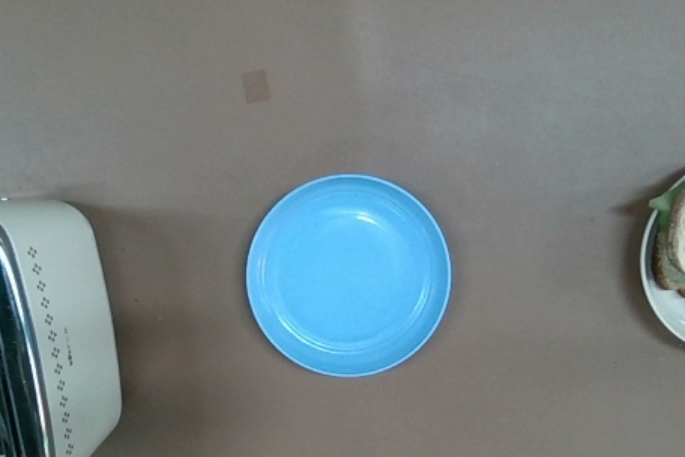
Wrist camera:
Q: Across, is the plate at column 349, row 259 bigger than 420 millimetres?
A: No
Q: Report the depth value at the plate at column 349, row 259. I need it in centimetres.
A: 58.0
